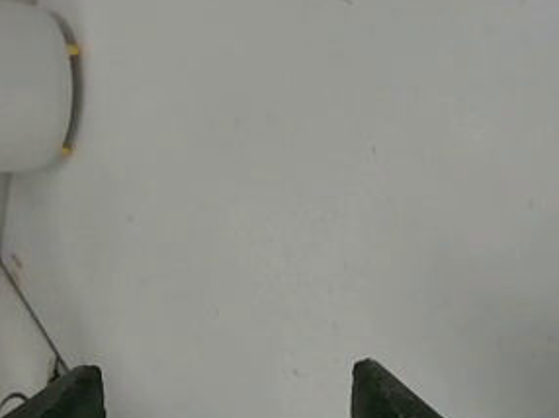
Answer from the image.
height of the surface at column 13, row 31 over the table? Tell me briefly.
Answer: Its height is 6.0 cm.
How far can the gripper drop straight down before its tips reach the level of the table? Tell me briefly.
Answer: The drop is 21.2 cm.
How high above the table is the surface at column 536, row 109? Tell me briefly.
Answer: Its height is 0.0 cm.
